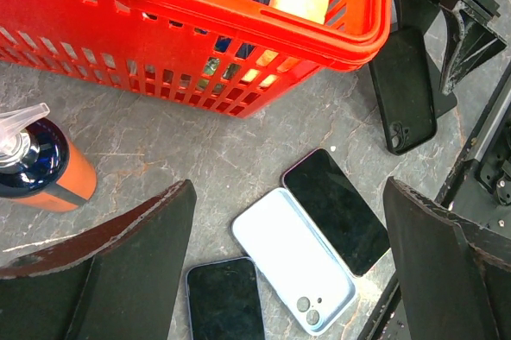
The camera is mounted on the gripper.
Q1. In the direction the gripper is pointing, how far off is the black phone at (322,189)?
A1. ~15.3 cm

Q2. quick check: the black phone at (322,189) left or right of the tool tip
A2. right

